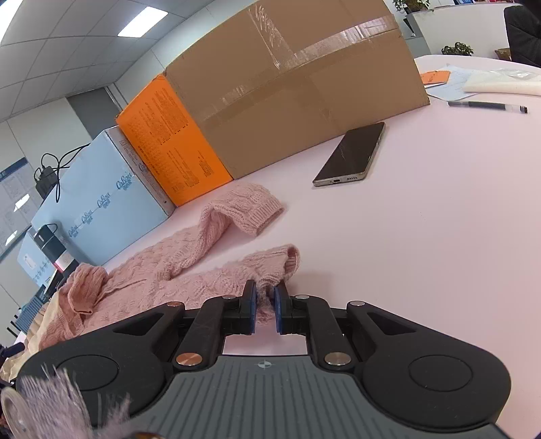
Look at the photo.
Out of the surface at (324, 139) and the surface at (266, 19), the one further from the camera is the surface at (324, 139).
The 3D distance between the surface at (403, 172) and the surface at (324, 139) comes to 21.6 centimetres.
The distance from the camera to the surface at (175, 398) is 4.3 centimetres.
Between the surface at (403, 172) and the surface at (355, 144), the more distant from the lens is the surface at (355, 144).
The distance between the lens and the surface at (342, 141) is 37.3 centimetres.
